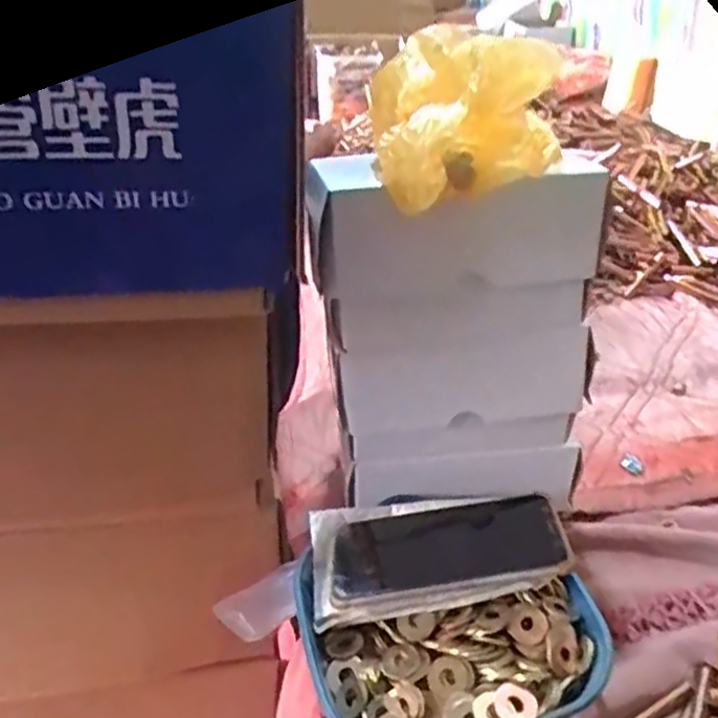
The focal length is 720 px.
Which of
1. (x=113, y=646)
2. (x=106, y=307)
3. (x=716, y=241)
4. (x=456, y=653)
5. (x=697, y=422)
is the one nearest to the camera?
(x=106, y=307)

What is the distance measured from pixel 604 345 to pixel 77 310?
0.646 metres

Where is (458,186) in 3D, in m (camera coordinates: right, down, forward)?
(0.058, -0.101, 0.423)

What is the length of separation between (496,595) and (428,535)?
0.102 m

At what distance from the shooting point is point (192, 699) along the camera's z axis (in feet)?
1.987

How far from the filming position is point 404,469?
1.797 ft

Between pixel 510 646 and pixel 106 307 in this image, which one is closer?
pixel 106 307

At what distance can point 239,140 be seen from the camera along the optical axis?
1.461ft

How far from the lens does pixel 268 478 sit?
0.518 meters

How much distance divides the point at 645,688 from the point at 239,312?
37.3 centimetres

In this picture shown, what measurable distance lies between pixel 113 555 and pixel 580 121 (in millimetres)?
1102

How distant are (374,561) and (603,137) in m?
0.869

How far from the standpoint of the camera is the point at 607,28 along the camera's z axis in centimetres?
187.1

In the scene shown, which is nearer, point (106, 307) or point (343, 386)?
point (106, 307)

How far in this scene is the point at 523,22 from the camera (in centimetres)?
228.4

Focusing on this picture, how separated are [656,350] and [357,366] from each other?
1.657 ft

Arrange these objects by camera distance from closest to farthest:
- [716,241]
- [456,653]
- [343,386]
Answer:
[456,653] → [343,386] → [716,241]

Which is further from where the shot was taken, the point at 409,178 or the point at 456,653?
the point at 456,653

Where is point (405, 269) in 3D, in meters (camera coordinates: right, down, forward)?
(0.028, -0.054, 0.440)

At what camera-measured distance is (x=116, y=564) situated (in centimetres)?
52.6

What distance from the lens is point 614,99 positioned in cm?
182.1

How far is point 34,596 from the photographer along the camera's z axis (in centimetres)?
52.2

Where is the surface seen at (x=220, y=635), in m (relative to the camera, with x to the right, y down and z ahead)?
(-0.111, 0.222, 0.579)
